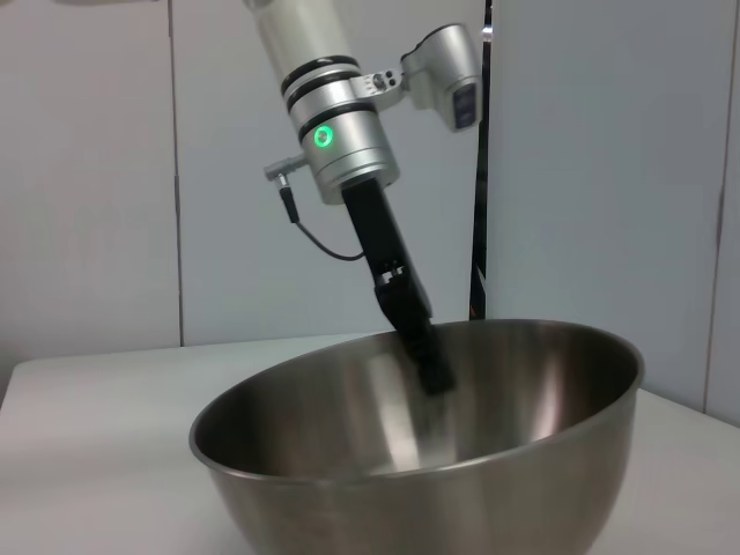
Comparing the spot at <525, 463> with the spot at <443, 219>, the nearer to the camera is the spot at <525, 463>.
The camera is separated from the spot at <170, 100> by 0.828 metres.
The range from the camera to the spot at <207, 533> is 0.436 metres.
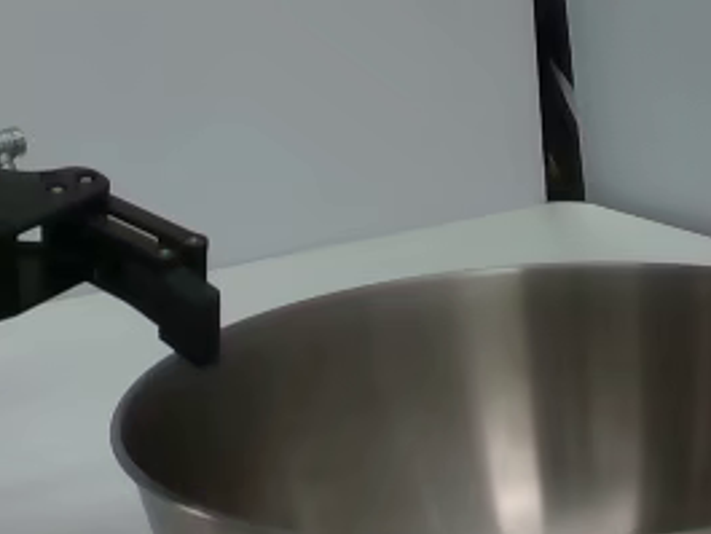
Comparing the spot at <342, 17> with the spot at <382, 521>, the nearer to the camera is the spot at <382, 521>.
The camera is separated from the spot at <304, 320> by 0.523 metres.
The range from the camera to the spot at <575, 344> is 0.526 metres.
